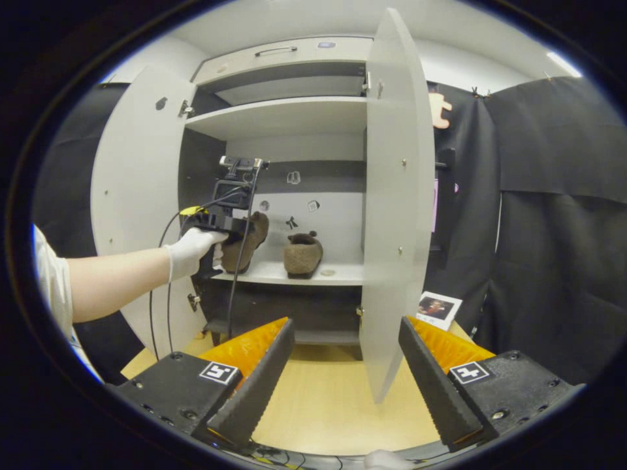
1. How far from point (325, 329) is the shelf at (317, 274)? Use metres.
0.190 m
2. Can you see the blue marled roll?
no
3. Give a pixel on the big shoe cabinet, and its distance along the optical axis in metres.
(291, 117), 0.476 m
